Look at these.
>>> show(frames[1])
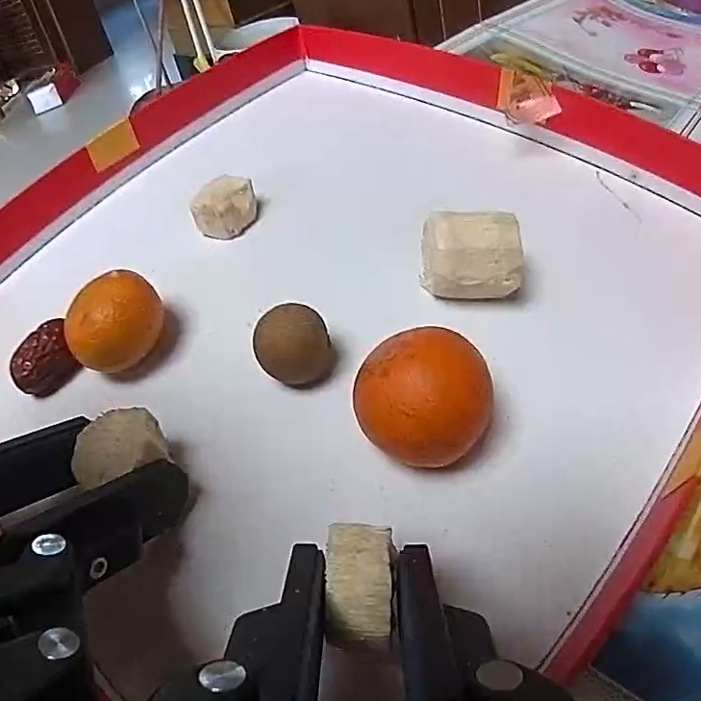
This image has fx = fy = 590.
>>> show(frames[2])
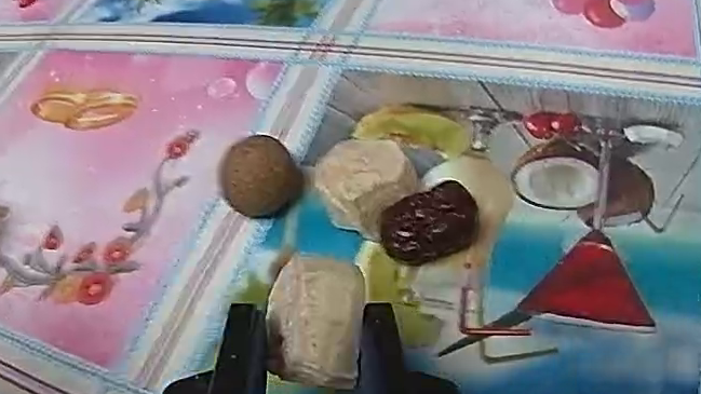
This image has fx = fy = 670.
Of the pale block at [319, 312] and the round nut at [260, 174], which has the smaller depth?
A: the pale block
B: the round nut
A
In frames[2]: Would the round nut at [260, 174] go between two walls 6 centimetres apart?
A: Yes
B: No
A
